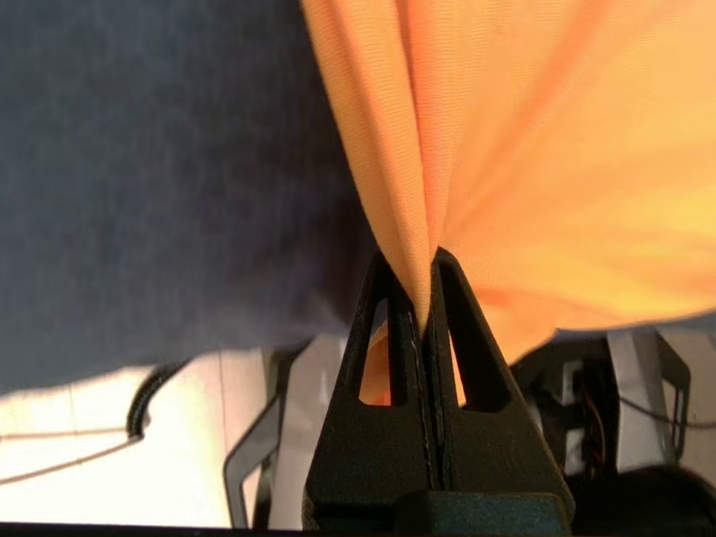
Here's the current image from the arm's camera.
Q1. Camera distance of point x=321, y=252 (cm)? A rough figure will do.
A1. Roughly 13 centimetres

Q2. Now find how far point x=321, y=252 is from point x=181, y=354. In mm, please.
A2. Roughly 65 millimetres

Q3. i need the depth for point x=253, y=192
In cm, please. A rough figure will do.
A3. Roughly 12 centimetres

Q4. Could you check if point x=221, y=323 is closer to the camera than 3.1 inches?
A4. No

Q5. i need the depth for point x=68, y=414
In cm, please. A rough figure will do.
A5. Roughly 68 centimetres

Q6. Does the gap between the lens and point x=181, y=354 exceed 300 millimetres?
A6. No

